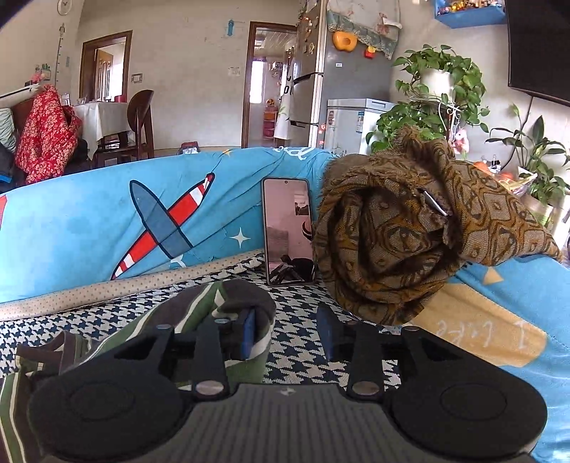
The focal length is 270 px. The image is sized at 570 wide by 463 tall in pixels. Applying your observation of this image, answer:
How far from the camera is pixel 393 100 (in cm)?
155.1

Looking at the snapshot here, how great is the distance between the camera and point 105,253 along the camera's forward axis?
31.4cm

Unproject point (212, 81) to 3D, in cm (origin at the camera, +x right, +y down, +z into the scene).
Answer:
(-100.3, -225.4, 299.0)

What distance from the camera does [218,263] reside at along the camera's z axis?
37.7 centimetres

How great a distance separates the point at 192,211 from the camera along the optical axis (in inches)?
14.15

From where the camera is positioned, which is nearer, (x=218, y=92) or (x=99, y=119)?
(x=99, y=119)

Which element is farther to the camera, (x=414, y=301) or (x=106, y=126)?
(x=106, y=126)

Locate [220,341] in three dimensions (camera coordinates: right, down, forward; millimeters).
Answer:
(-23, 32, 85)

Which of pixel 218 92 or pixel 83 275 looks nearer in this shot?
pixel 83 275

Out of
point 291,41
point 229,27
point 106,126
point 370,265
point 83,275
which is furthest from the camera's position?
point 291,41

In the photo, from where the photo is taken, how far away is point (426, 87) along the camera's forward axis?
0.83 meters

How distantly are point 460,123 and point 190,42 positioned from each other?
3.51 metres

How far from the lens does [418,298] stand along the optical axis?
22.4 centimetres

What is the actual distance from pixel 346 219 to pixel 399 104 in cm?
110.7

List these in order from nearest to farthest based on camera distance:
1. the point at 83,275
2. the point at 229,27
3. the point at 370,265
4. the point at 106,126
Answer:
the point at 370,265
the point at 83,275
the point at 106,126
the point at 229,27

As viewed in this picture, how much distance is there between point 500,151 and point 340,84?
3.643ft

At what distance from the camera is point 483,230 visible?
16.0 cm

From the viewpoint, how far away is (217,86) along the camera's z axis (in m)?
3.05

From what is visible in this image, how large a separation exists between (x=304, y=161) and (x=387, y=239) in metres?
0.25

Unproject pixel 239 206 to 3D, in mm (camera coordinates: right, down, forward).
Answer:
(-69, -61, 385)

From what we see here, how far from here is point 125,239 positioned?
32.5 centimetres

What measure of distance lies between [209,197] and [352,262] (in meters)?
0.23

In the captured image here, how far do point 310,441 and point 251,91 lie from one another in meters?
3.92
